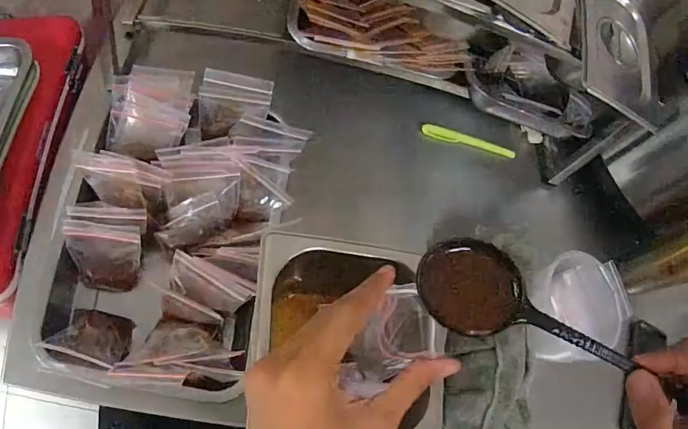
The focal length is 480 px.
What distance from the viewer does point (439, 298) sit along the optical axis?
200mm

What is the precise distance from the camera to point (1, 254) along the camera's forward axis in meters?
0.394

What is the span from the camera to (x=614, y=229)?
1.937ft

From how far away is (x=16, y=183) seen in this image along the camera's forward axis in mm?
411

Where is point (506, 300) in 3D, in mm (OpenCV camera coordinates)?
(72, 36, 202)

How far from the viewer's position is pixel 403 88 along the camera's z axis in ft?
2.252

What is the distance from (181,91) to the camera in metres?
0.460

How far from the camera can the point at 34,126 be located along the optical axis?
43.3 centimetres

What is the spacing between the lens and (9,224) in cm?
40.1

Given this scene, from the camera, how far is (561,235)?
1.967 ft
